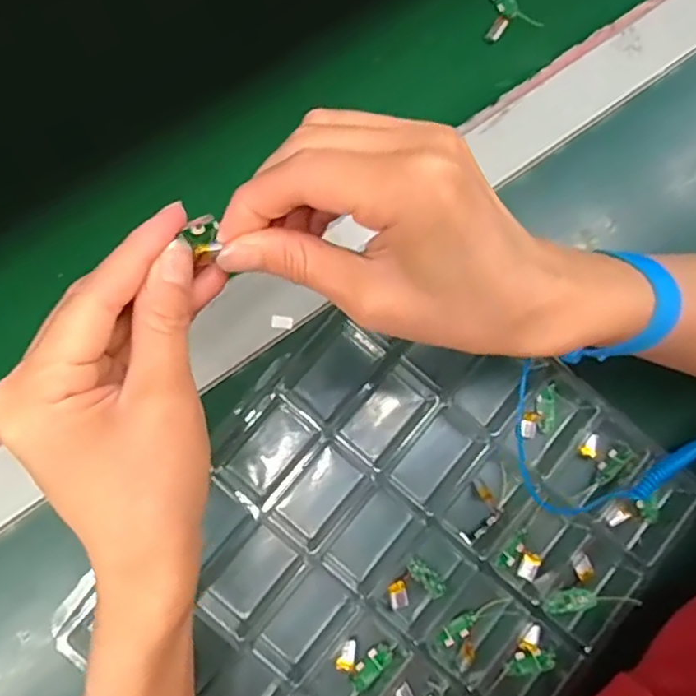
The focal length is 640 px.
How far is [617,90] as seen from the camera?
0.418 meters

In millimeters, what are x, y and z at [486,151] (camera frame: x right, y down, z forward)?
(90, -128, 413)

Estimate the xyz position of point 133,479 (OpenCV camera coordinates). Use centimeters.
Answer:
(-6.9, 4.2, 20.6)

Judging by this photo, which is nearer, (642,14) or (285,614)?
(285,614)

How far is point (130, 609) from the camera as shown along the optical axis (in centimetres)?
21.8

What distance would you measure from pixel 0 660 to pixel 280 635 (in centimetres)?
15.1

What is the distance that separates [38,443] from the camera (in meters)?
0.196

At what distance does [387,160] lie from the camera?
0.196 meters

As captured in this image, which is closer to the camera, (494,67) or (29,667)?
(29,667)

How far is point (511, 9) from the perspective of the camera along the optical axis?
426 millimetres

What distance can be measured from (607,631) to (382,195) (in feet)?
0.926

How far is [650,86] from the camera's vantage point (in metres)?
0.423

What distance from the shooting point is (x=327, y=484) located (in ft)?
1.223

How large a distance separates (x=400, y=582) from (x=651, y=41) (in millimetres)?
382

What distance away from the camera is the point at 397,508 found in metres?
0.374

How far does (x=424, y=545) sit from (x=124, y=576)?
202mm

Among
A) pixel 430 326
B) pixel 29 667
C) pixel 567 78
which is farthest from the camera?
pixel 567 78

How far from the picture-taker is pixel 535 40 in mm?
428

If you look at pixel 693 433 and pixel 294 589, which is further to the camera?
pixel 693 433

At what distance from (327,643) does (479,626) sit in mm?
86

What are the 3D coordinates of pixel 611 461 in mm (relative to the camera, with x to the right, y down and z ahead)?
(158, 68, 382)

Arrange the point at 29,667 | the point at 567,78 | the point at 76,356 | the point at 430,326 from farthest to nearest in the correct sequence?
the point at 567,78 → the point at 29,667 → the point at 430,326 → the point at 76,356

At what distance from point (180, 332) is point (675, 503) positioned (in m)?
0.311
